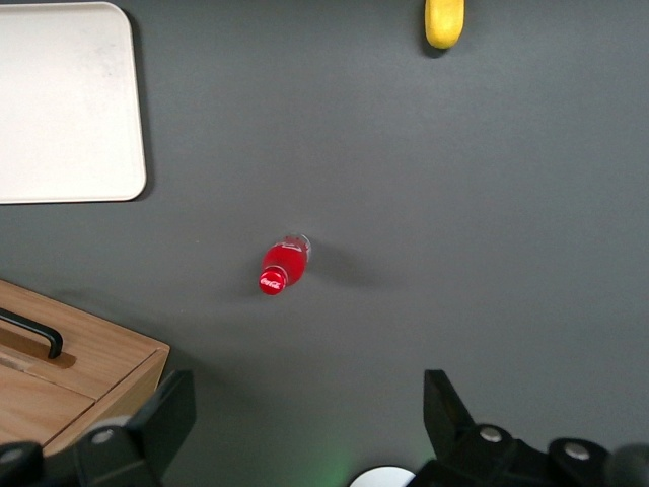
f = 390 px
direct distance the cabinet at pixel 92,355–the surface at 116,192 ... 23.8 cm.
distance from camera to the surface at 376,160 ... 57.1 cm.
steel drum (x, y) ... Steel drum not visible.
